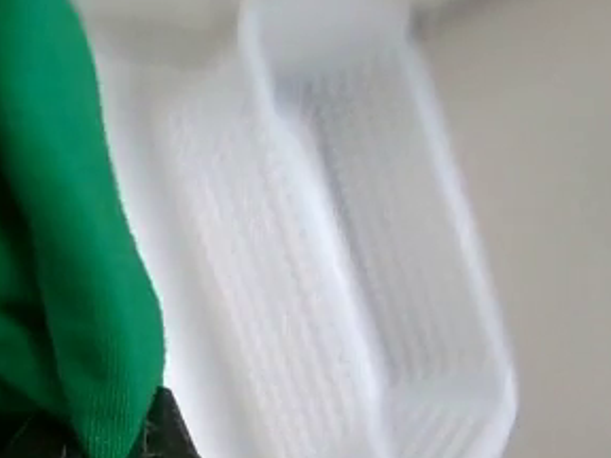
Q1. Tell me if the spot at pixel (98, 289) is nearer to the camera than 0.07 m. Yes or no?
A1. no

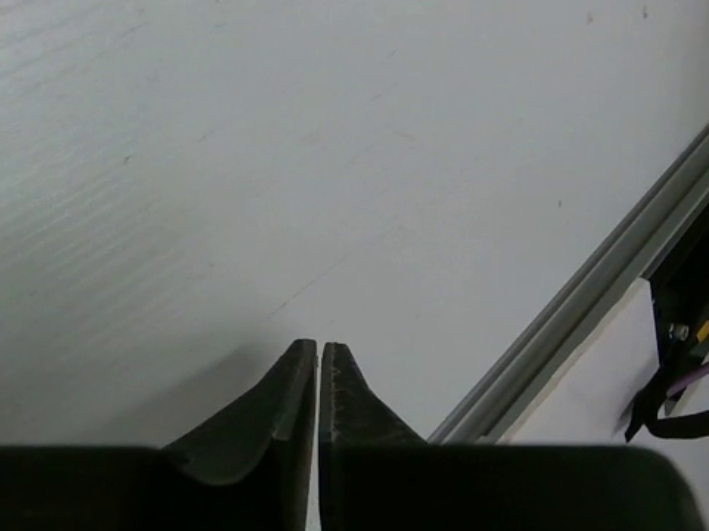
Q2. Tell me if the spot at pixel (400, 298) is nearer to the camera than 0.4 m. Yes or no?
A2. yes

